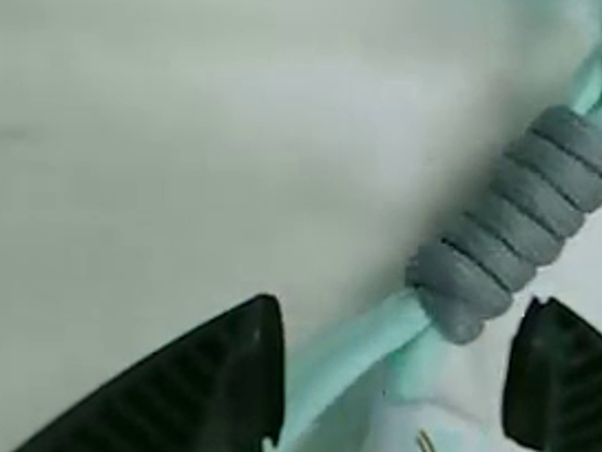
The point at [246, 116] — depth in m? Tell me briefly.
That's 0.162 metres.
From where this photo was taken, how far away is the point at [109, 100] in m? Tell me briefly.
About 0.161 metres.
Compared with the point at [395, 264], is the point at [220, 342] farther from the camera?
no
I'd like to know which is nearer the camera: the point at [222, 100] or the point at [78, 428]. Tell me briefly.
the point at [78, 428]
